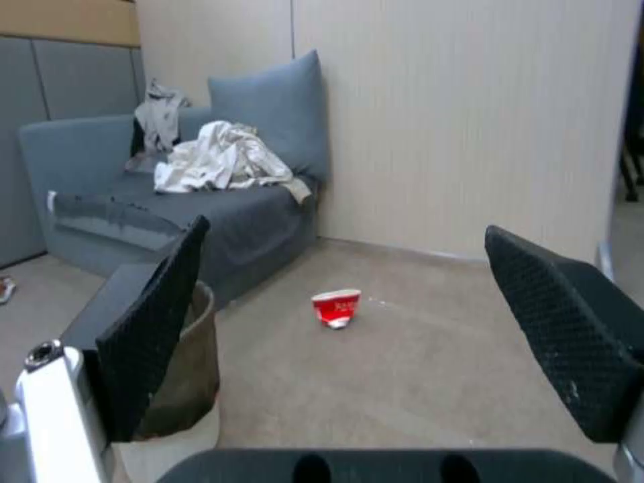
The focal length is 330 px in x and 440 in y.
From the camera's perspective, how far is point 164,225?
1.119 metres

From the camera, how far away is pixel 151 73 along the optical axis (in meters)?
2.135

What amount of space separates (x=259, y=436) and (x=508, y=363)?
63.9 cm

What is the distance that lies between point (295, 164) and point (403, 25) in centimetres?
62.7

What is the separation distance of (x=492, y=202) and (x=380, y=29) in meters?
0.699

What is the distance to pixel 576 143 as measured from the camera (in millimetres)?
1115

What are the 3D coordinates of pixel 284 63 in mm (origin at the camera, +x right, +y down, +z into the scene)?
(-186, -673, 1628)

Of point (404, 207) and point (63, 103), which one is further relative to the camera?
point (63, 103)

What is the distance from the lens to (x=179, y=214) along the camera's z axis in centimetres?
111.9

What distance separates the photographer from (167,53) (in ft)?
6.628

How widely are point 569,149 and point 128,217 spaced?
5.274 ft

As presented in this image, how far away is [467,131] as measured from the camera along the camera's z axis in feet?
4.189

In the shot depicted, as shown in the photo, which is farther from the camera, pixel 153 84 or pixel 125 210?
pixel 153 84

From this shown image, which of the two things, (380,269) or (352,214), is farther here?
(352,214)

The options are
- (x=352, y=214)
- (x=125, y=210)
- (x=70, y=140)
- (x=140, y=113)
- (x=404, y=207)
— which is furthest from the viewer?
(x=140, y=113)

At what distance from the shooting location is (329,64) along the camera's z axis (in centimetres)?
150.3

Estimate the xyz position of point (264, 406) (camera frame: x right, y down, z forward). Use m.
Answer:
(-0.139, 0.293, 0.791)

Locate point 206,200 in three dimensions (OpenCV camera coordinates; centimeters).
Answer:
(-43.6, -12.4, 124.2)

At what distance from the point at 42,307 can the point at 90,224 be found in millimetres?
302

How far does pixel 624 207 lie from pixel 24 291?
2984 mm

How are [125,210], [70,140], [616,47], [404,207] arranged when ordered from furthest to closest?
[70,140]
[404,207]
[125,210]
[616,47]

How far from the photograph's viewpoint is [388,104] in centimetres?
140.9

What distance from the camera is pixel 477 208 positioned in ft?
4.330
